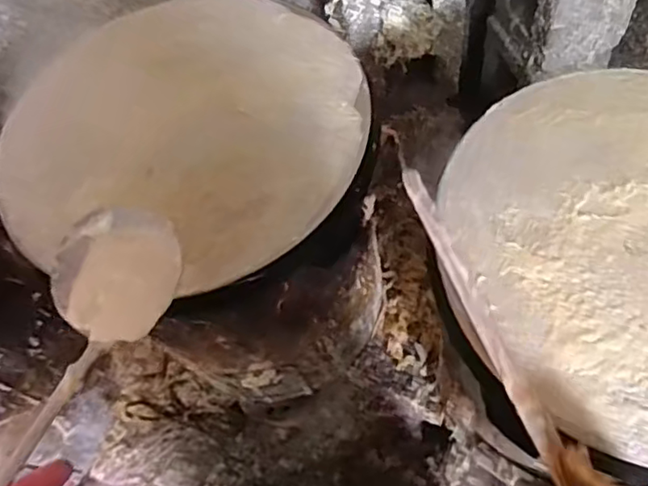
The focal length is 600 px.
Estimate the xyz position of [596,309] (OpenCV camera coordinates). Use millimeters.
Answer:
(230, 54, 494)

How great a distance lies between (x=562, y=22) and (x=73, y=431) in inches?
39.28

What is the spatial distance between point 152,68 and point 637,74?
52.5cm

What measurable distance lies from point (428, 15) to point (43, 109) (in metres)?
0.552

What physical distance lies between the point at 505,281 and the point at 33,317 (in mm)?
602

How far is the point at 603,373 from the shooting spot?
1.559 feet

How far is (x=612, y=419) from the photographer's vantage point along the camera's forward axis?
0.464 m

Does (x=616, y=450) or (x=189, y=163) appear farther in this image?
(x=189, y=163)

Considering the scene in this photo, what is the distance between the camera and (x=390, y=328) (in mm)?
1031

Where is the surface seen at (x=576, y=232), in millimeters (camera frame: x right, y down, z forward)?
(228, -10, 522)

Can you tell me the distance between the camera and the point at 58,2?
39.78 inches

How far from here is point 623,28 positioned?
40.75 inches

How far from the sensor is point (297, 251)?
0.581m

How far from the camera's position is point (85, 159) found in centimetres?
63.1

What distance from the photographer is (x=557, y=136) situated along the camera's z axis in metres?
0.572

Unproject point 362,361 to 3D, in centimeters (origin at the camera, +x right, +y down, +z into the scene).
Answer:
(7.0, 18.4, 101.8)

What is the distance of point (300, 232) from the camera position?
0.571 metres

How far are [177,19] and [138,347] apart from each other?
552mm

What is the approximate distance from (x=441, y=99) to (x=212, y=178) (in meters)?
0.643
